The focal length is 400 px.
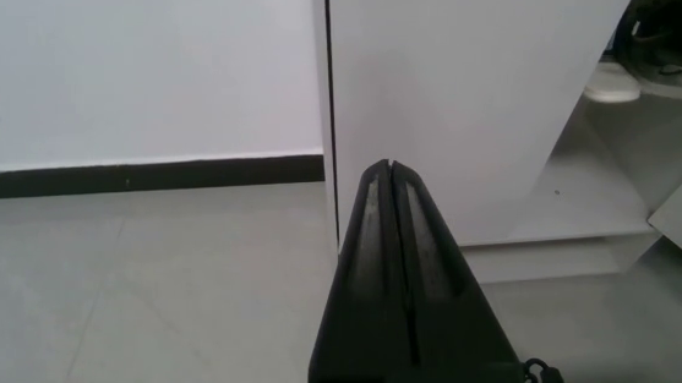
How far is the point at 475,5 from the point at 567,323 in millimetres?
453

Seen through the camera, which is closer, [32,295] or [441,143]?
[441,143]

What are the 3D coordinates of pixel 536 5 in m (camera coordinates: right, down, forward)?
(0.126, -0.120, 0.250)

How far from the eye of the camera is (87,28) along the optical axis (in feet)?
1.514

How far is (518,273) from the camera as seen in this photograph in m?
0.548

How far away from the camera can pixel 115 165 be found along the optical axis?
0.600 metres

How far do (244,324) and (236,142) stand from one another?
257 mm

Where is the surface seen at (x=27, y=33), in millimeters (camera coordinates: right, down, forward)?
(-357, -180, 462)

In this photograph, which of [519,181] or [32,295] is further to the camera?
[32,295]

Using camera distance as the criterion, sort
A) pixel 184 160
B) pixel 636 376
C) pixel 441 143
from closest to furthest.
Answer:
1. pixel 441 143
2. pixel 636 376
3. pixel 184 160

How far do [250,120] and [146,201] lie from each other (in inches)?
8.73

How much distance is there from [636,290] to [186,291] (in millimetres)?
628

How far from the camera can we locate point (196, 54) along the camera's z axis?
19.32 inches

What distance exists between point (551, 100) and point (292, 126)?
361 mm

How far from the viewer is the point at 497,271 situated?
1.792ft

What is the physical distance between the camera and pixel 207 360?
1.623ft

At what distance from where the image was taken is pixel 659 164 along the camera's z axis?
0.450 metres

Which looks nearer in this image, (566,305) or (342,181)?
(342,181)

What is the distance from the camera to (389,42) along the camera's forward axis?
0.261 m

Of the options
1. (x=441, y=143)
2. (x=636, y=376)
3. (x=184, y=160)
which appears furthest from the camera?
(x=184, y=160)

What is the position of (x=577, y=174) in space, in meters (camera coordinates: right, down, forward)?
(0.310, -0.023, 0.509)

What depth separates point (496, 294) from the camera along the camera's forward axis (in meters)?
0.544

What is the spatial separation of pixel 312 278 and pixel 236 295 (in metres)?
0.104
